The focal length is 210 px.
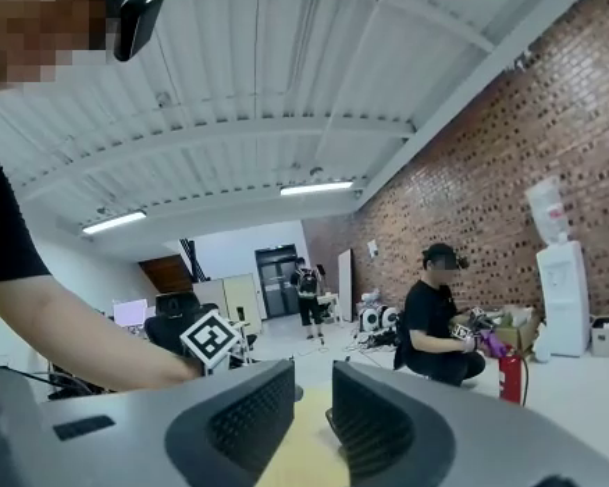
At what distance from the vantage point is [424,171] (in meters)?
2.58

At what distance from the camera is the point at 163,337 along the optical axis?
4.159 feet

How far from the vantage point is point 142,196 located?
9.903 ft

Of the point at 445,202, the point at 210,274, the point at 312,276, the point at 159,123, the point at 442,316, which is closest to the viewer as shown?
the point at 442,316

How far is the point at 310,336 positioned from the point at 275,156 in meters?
3.33

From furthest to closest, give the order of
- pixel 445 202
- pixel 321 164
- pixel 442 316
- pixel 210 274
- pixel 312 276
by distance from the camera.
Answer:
pixel 210 274
pixel 312 276
pixel 321 164
pixel 445 202
pixel 442 316

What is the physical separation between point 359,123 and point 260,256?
4.80 metres

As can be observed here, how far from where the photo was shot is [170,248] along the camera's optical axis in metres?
4.69

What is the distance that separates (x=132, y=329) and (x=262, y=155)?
307.4cm

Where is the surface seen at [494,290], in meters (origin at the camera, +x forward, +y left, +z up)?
(1.740, -2.023, -0.455)

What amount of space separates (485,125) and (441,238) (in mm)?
1437

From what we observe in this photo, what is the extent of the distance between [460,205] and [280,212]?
3.13 m

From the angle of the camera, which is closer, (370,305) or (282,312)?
(370,305)

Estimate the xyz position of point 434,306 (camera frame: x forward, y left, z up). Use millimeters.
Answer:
(1164, -826, -390)

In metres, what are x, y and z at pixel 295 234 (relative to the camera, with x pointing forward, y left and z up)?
(6.672, 0.287, 0.292)

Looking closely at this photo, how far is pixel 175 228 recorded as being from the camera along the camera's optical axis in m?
3.81

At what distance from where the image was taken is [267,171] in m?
3.34

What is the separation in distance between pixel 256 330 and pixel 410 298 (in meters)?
5.43

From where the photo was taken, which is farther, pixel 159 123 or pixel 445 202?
pixel 445 202

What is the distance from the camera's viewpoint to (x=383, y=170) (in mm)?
3511

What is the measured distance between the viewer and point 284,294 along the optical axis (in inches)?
248.09

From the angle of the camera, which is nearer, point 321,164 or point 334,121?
point 334,121

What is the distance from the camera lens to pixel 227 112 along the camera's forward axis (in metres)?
2.02
